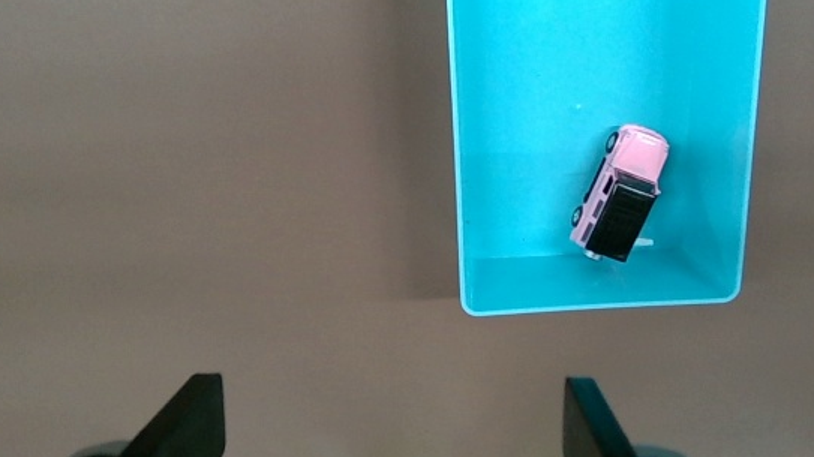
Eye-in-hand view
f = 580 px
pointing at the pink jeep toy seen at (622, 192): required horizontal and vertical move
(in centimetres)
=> 17.5 cm to the right; 0.8 cm up
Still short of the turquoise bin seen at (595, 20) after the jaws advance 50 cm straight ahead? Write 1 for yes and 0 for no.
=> 0
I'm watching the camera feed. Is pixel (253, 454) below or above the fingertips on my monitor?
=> below
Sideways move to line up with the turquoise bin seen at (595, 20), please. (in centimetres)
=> 15.7 cm to the right
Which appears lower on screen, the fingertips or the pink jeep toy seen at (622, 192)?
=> the fingertips
